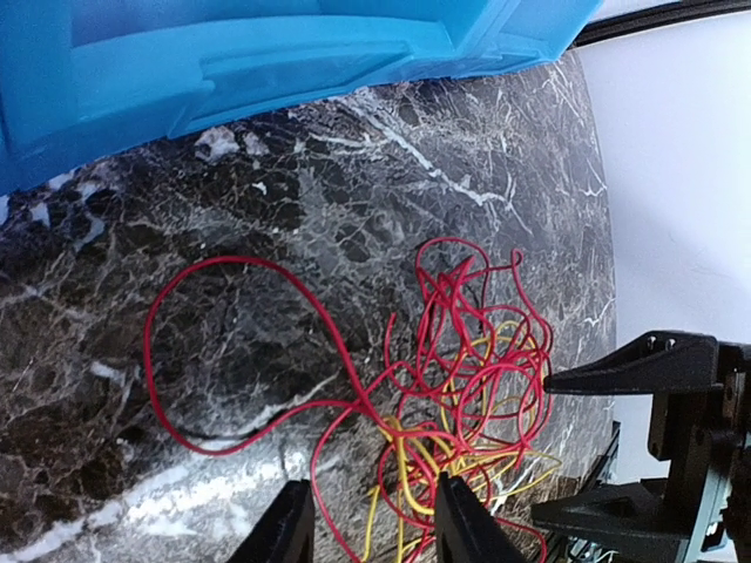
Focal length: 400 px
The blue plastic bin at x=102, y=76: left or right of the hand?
left

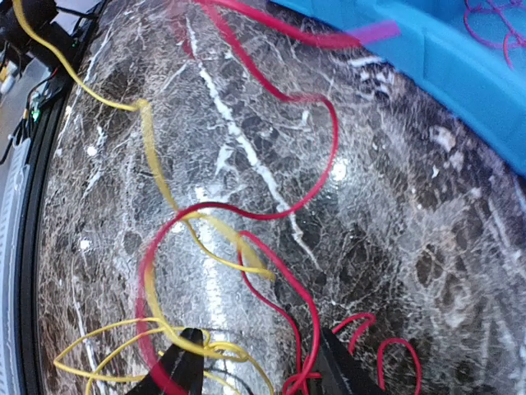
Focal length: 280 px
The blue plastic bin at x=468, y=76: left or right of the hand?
right

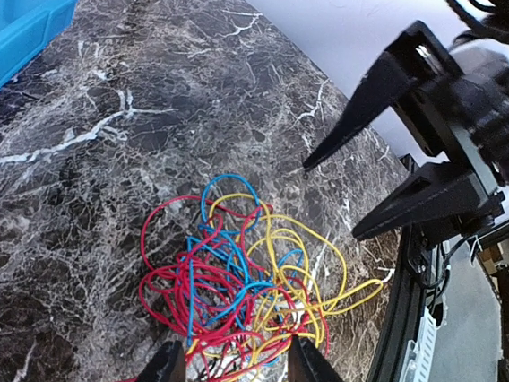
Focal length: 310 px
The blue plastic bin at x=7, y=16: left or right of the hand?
left

